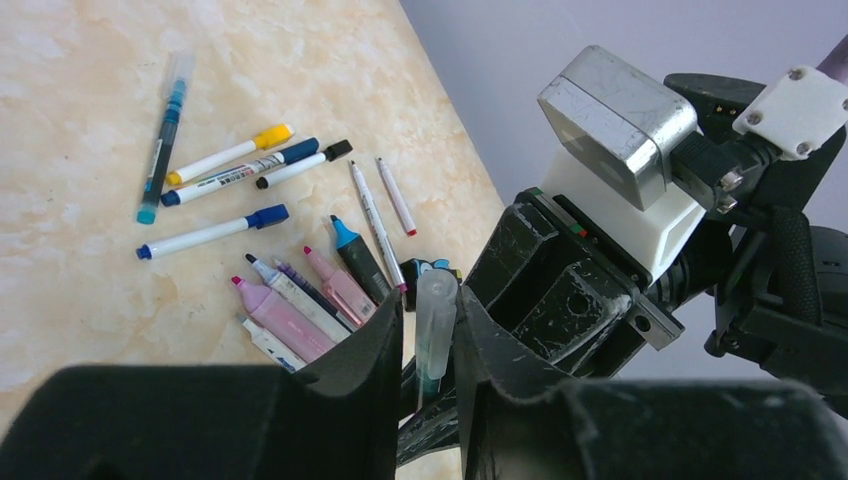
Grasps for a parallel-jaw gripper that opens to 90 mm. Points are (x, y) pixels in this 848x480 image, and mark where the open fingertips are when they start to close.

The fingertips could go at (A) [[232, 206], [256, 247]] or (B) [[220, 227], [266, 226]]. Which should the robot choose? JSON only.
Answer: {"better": "A", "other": "too_narrow"}

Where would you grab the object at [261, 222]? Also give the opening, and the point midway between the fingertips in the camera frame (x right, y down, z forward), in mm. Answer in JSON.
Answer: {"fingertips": [[220, 213], [243, 243]], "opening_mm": 26, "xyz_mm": [-143, -8, 308]}

